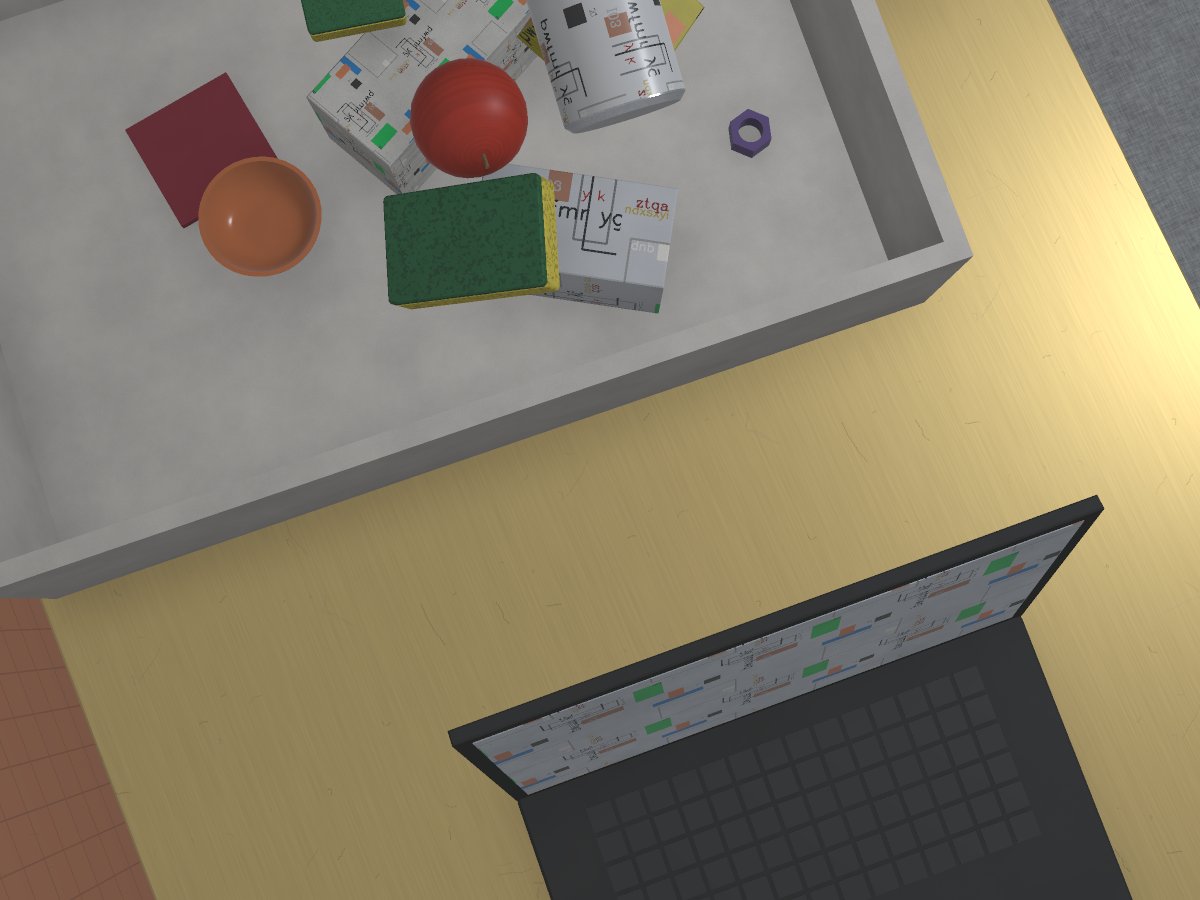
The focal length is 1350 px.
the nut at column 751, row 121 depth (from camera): 89.9 cm
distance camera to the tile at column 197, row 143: 90.0 cm
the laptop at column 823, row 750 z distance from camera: 85.0 cm
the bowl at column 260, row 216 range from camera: 89.5 cm
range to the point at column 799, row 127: 90.6 cm
